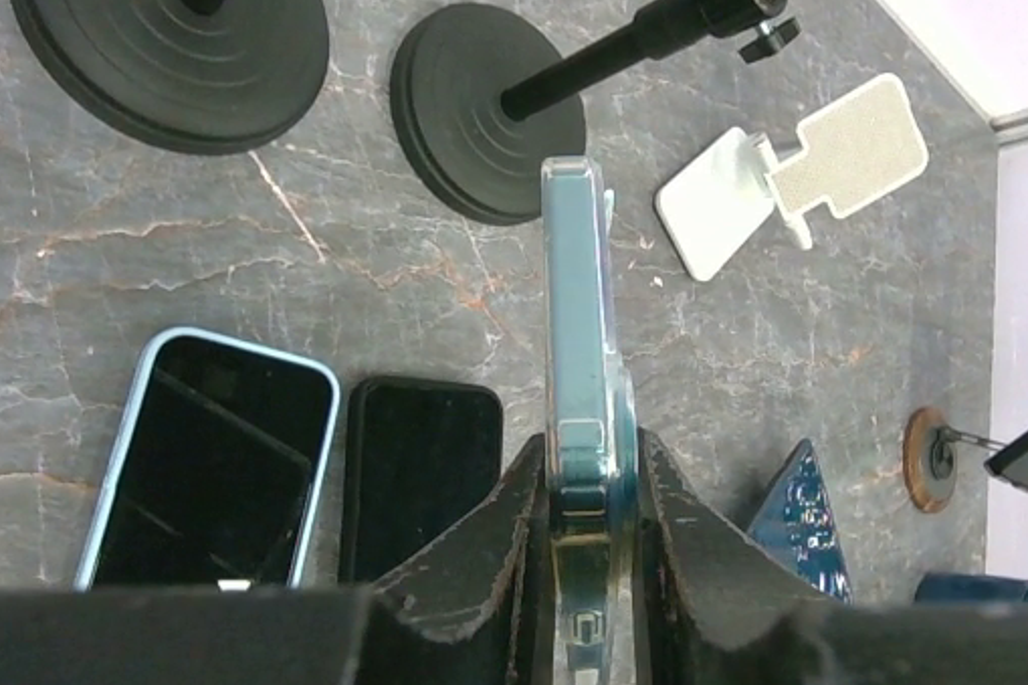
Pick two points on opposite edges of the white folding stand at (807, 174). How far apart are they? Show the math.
Actual size ≈ 16.1 cm
Edge pixels: (665, 225), (920, 134)
Apparent size = √((920 - 665)² + (225 - 134)²) = 271 px
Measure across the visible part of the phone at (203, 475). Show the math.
Actual size ≈ 7.6 cm
Edge pixels: (112, 451), (314, 506)
Apparent size = √((314 - 112)² + (506 - 451)²) = 209 px
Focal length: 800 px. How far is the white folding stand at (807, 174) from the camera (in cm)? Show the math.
Depth = focal length · actual size / apparent size = 800 · 16.1 / 271 = 47.5 cm
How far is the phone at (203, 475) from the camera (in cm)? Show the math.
Depth = focal length · actual size / apparent size = 800 · 7.6 / 209 = 29.1 cm
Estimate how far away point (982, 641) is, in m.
0.033
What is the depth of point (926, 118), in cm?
76.0
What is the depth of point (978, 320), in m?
0.806
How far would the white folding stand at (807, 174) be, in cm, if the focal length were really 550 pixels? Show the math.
Depth = focal length · actual size / apparent size = 550 · 16.1 / 271 = 32.7 cm
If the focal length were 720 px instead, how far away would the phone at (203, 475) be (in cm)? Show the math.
Depth = focal length · actual size / apparent size = 720 · 7.6 / 209 = 26.2 cm
